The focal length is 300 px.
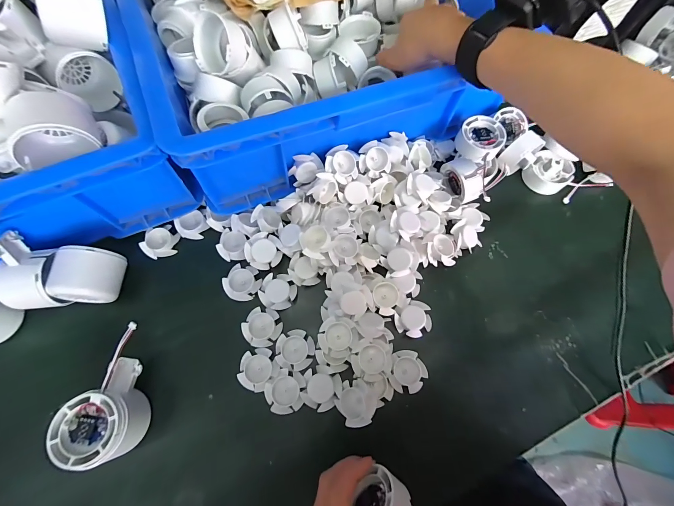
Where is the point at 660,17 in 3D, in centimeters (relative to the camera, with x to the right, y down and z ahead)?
(48.4, -35.3, 44.5)

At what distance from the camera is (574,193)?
37.4cm

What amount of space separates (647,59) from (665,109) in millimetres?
448

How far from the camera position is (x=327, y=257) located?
320 mm

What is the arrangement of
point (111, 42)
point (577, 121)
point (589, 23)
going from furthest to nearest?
point (589, 23) > point (111, 42) > point (577, 121)

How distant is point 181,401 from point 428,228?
32.5 centimetres

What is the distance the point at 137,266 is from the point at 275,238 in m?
0.161

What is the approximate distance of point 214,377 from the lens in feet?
1.090

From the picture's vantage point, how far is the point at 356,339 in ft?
1.007

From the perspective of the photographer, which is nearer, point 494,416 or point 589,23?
point 494,416

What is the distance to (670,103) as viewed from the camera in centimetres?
16.8

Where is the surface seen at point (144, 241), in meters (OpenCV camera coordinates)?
(-0.222, -0.014, 0.345)

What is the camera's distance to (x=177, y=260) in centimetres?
37.7

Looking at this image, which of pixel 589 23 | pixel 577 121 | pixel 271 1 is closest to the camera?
pixel 577 121

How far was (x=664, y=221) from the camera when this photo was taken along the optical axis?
0.599 feet

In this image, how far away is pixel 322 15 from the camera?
0.367 m

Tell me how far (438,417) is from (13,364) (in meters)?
0.454

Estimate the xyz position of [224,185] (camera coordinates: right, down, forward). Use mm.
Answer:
(-124, -75, 331)

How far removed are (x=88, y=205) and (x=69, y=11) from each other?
0.175 metres

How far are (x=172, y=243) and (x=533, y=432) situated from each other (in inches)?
17.17

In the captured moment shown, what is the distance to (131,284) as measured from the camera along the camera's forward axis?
0.337 metres

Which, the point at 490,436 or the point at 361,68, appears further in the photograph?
the point at 361,68
